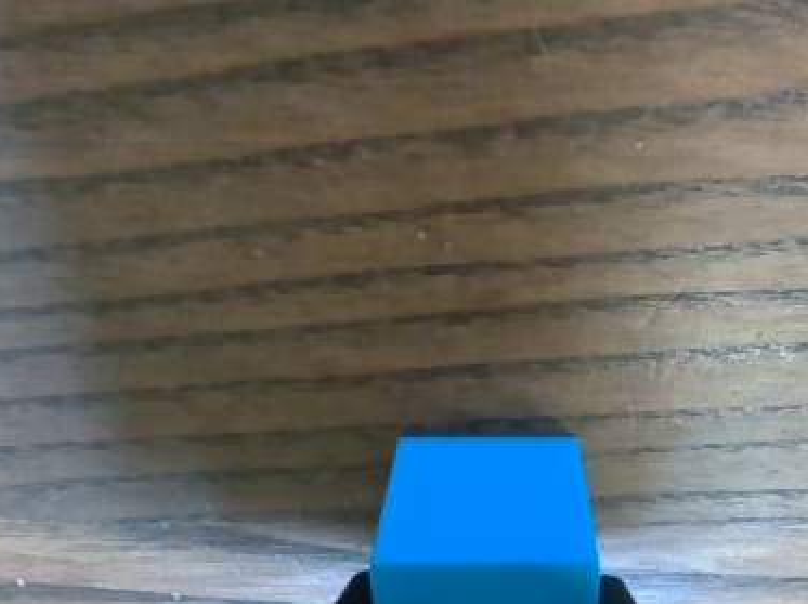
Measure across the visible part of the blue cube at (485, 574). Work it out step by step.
Real size ~ 2.5 cm
Opposite edges: (371, 576), (598, 573)
Size in the image = sqrt((598 - 371)**2 + (576 - 573)**2) = 227 px
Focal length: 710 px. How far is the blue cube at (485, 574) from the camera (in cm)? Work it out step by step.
Distance from the camera = focal length * real size / size in the image = 710 * 2.5 / 227 = 7.8 cm
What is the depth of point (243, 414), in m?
0.101
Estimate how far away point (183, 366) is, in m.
0.098
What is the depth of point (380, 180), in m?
0.087
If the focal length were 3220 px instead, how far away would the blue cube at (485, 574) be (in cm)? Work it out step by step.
Distance from the camera = focal length * real size / size in the image = 3220 * 2.5 / 227 = 35.5 cm
